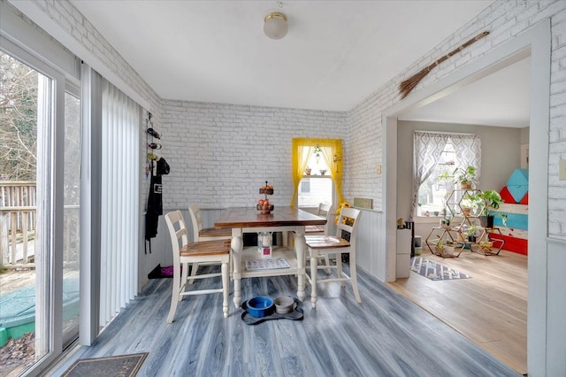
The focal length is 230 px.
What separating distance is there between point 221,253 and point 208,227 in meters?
1.60

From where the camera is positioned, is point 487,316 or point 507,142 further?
point 507,142

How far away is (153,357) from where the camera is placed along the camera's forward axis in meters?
1.68

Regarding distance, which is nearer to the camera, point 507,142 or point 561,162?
point 561,162

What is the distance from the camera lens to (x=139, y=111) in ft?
9.21

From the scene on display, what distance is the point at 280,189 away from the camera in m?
3.99

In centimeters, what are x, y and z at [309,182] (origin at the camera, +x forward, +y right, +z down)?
(419, 47, -10)

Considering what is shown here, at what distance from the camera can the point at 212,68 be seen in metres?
2.67

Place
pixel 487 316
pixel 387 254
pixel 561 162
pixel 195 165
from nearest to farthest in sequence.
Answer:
pixel 561 162, pixel 487 316, pixel 387 254, pixel 195 165

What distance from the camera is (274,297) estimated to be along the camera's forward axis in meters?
2.59

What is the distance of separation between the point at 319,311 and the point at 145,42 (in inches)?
120

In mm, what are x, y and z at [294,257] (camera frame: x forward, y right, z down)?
(2625, 134, 782)

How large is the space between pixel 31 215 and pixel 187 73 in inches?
82.1

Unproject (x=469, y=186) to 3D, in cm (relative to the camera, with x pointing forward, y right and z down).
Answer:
(450, 359, -4)

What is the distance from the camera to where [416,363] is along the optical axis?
163 cm

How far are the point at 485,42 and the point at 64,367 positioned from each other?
386 centimetres

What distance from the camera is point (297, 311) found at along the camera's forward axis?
2.23m

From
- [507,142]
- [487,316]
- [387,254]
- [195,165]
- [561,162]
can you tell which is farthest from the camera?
[507,142]

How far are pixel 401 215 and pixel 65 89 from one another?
5.11m

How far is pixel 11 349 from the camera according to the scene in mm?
1432

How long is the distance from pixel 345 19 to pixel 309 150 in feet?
7.56

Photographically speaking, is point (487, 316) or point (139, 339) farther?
point (487, 316)

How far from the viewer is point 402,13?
1.81 m
